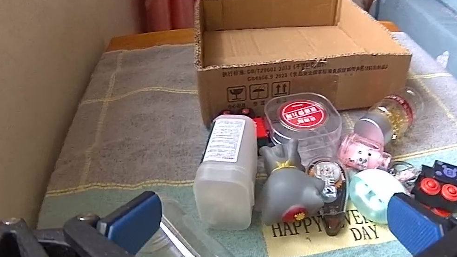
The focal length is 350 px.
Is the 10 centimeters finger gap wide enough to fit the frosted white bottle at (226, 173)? Yes.
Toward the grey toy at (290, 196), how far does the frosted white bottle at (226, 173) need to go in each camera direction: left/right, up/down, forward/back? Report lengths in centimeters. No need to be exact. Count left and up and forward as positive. (-5, -2, +2)
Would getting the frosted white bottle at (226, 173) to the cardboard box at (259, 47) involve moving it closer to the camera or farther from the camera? farther
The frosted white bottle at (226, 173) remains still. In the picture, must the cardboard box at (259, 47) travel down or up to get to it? down
